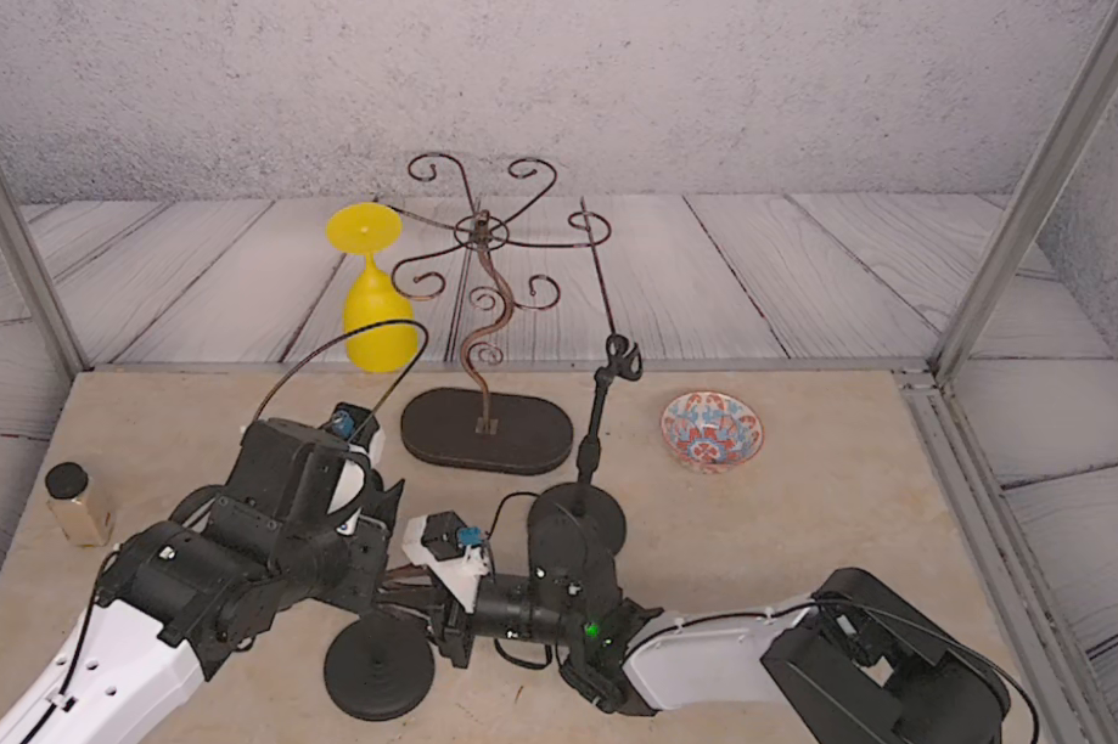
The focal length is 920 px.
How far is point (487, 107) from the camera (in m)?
0.998
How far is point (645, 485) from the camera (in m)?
1.110
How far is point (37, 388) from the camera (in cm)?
118.9
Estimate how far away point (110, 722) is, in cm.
46.0
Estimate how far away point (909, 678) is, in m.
0.545
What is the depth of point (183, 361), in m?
1.277
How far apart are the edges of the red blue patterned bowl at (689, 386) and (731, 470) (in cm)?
11.5
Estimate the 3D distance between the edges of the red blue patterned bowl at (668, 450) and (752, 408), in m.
0.114
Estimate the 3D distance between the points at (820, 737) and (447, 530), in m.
0.312
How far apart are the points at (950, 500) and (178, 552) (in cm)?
96.1
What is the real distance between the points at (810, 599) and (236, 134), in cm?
77.7
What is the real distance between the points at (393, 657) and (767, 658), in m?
0.484
